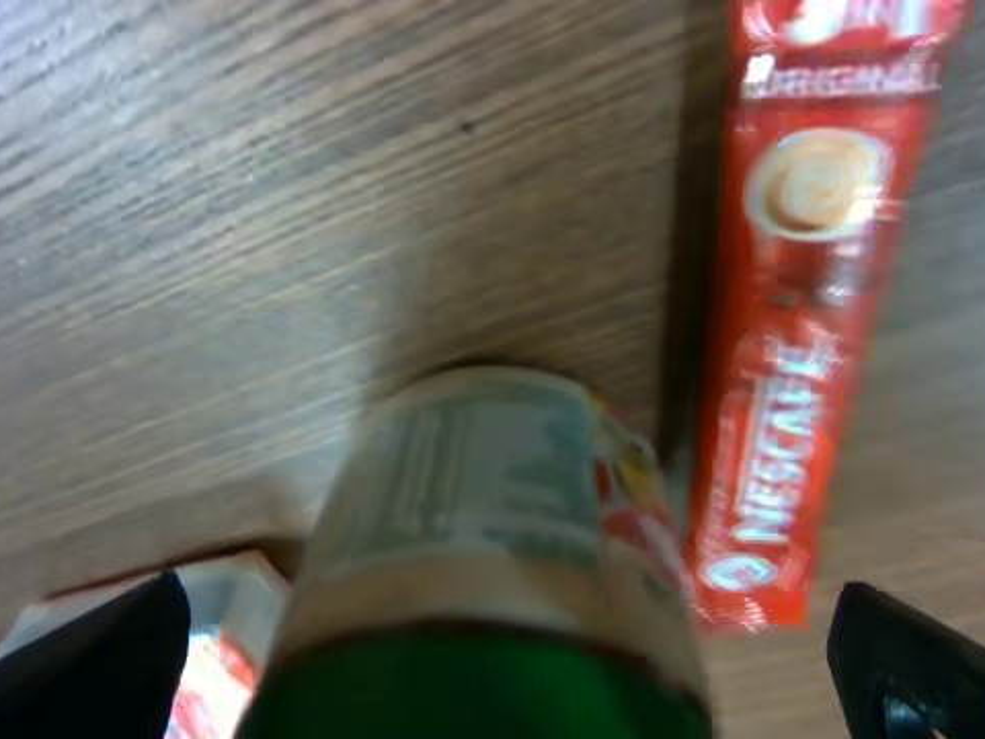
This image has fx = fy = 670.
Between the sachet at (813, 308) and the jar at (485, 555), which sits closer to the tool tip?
Nearer: the jar
